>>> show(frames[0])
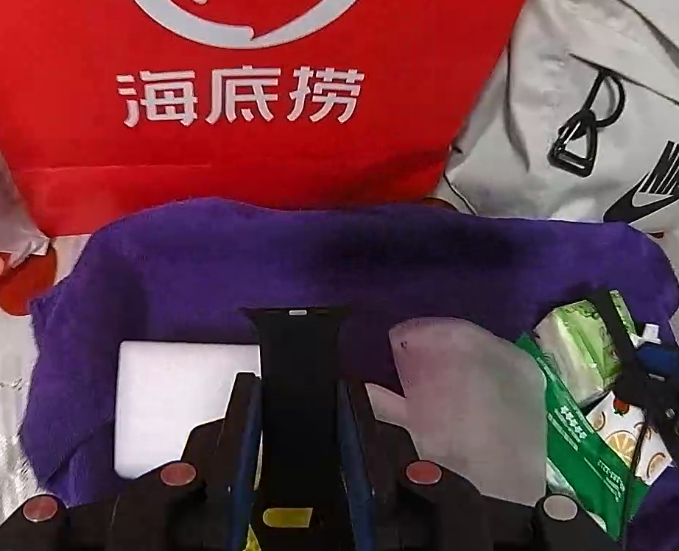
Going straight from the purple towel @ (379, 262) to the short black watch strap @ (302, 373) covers 11.4 cm.
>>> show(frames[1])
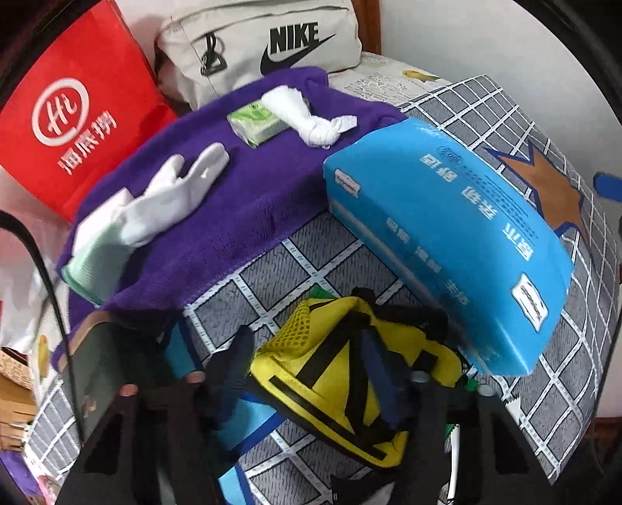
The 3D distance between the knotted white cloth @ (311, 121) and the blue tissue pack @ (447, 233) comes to 15.2 cm.
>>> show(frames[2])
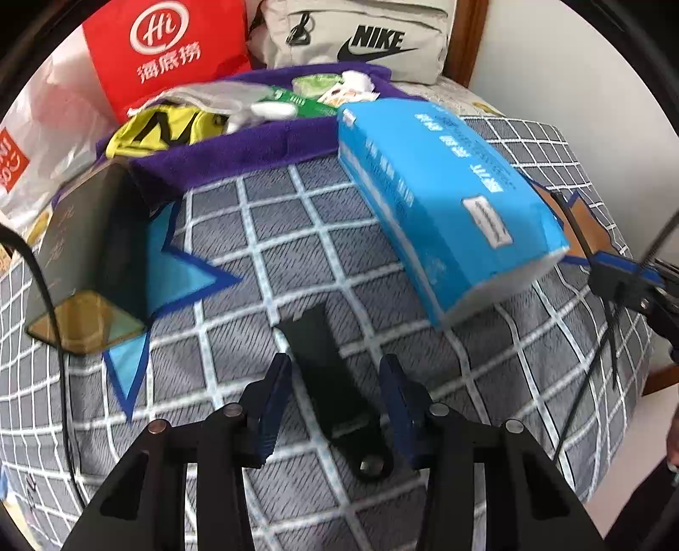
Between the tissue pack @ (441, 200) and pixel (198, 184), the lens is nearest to the tissue pack @ (441, 200).
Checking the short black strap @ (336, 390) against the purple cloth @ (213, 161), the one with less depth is the short black strap.
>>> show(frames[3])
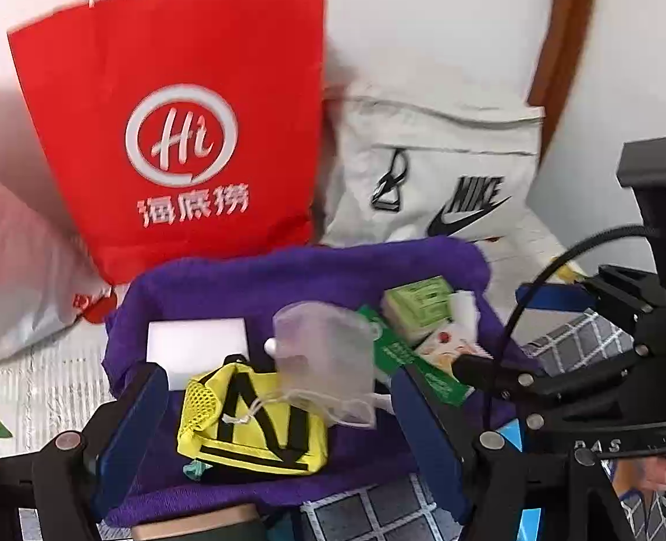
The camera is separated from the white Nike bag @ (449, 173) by 35.5 cm.
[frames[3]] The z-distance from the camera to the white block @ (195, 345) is 25.4 cm.
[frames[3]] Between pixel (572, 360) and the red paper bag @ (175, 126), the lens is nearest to the red paper bag @ (175, 126).
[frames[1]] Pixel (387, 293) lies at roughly 14.6 cm from the camera.
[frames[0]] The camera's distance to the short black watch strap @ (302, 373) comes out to 12.0 cm.
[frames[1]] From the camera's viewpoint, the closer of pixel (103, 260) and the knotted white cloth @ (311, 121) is pixel (103, 260).
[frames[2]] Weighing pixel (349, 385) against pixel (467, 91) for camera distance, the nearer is pixel (349, 385).
